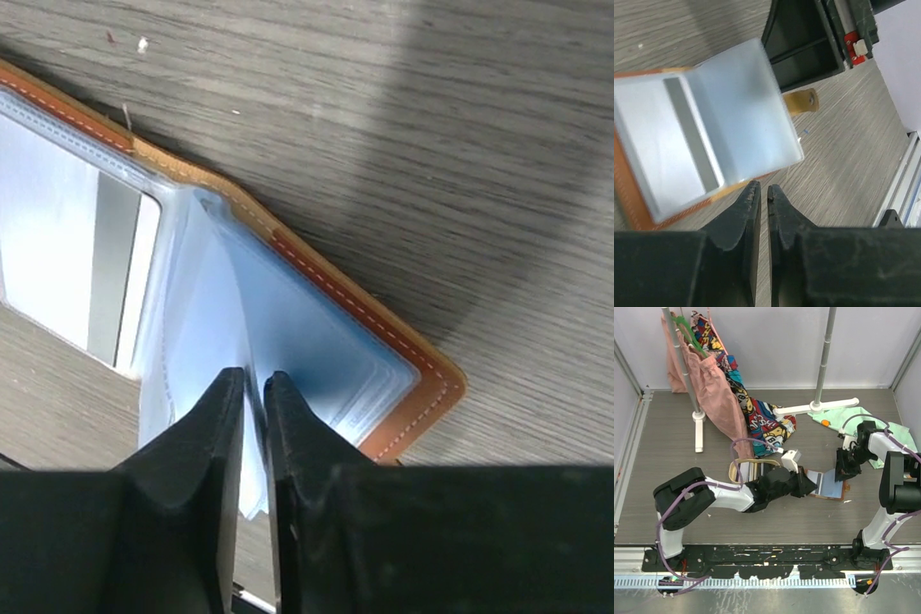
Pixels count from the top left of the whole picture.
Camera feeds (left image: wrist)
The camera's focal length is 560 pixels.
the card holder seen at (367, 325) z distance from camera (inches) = 5.0
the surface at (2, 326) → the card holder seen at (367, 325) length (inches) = 7.3
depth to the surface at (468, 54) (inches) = 4.0
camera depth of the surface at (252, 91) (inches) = 4.8
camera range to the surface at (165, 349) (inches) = 6.5
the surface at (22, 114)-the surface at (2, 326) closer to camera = surface at (22, 114)
